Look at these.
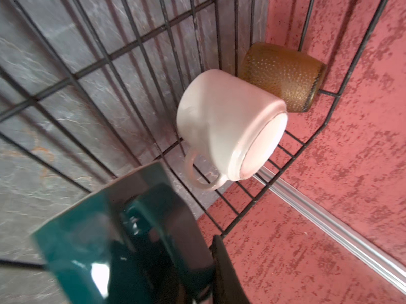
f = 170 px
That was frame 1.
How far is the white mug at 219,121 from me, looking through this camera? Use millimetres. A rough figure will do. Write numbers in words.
one hundred forty-three millimetres
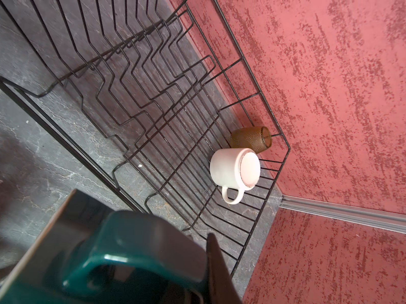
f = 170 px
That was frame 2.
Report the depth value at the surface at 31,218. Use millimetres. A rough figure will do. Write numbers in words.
two hundred thirty-two millimetres
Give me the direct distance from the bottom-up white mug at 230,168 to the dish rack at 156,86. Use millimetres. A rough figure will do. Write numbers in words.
two hundred nineteen millimetres
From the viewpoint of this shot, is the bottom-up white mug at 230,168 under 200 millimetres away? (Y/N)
N
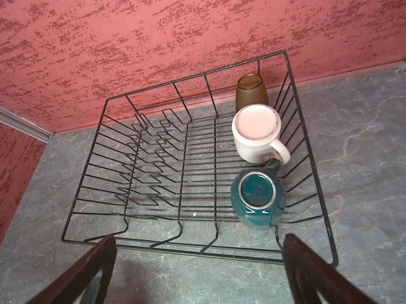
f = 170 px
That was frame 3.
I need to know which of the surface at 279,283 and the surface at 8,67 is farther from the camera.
the surface at 8,67
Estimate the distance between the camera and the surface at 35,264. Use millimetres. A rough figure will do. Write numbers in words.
four hundred fifty-nine millimetres
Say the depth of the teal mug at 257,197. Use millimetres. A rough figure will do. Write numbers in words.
two hundred twenty-five millimetres
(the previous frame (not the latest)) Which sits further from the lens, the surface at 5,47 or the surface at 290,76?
the surface at 290,76
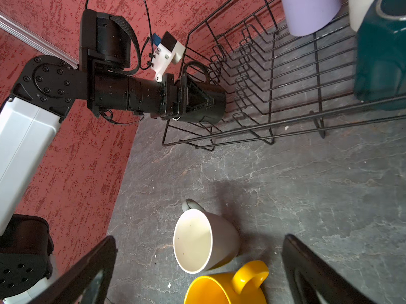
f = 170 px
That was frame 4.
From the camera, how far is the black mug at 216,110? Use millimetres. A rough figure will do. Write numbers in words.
three hundred forty millimetres
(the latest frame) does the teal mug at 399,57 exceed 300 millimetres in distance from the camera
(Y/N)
N
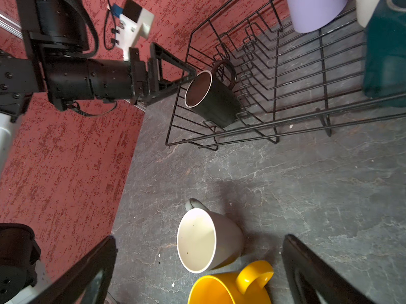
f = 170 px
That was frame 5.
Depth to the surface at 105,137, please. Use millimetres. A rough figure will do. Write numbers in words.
seven hundred forty-nine millimetres
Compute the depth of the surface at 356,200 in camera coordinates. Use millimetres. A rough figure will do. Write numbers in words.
two hundred thirty-three millimetres
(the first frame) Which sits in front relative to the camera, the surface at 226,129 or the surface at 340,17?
the surface at 226,129
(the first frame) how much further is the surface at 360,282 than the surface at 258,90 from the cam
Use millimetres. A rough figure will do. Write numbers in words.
two hundred thirty millimetres
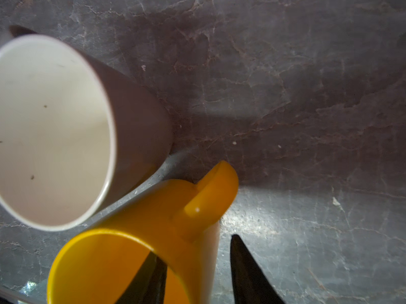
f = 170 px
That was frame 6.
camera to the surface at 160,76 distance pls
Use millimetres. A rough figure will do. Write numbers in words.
one hundred sixty-five millimetres
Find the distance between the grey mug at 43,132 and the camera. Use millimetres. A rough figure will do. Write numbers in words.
one hundred two millimetres
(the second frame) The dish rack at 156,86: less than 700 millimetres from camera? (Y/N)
Y
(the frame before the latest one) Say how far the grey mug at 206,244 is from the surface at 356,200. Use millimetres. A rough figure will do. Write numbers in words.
two hundred twenty-six millimetres
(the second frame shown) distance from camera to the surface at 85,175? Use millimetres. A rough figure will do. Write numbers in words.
two hundred seventy-three millimetres
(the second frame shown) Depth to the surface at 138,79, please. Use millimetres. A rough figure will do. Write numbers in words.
three hundred twenty-six millimetres
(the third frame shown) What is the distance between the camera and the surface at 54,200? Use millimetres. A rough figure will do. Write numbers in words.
five hundred thirty-five millimetres
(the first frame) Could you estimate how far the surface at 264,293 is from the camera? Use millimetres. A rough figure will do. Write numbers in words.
three hundred ninety-three millimetres
